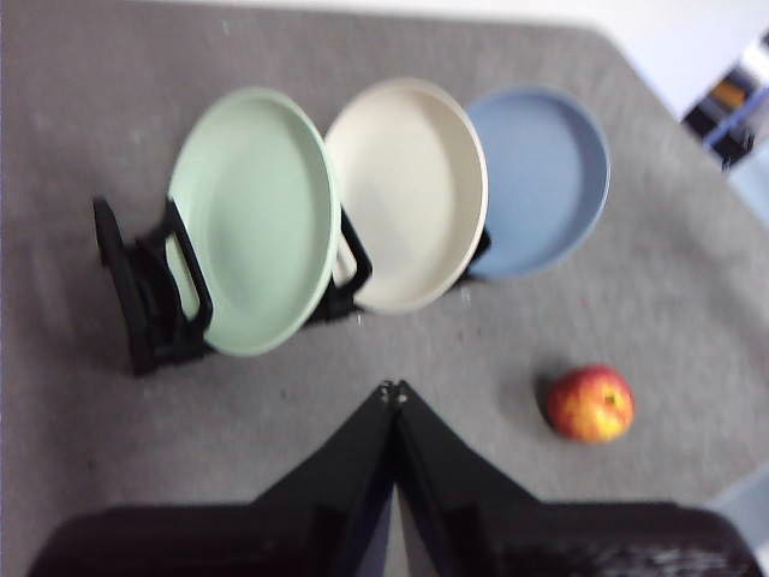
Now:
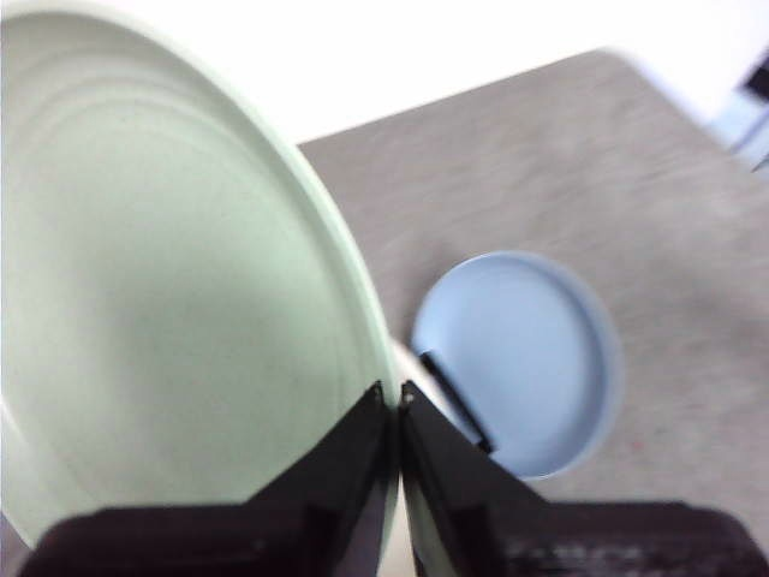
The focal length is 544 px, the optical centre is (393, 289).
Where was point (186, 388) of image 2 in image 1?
out of view
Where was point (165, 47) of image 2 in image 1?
out of view
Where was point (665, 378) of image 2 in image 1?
[613, 263]
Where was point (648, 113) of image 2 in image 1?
[623, 79]
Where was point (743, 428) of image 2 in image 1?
[670, 313]
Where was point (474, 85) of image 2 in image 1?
[484, 13]
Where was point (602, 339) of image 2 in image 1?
[591, 164]
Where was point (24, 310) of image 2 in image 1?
out of view
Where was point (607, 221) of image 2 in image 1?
hidden
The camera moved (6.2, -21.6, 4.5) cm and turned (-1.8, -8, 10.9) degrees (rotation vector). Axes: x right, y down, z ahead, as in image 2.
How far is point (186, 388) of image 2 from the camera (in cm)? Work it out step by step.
Match in image 1: out of view, so can't triangulate
Estimated depth ≈ 18.2 cm
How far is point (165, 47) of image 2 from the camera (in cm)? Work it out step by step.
Match in image 1: out of view, so can't triangulate
Estimated depth ≈ 14.2 cm
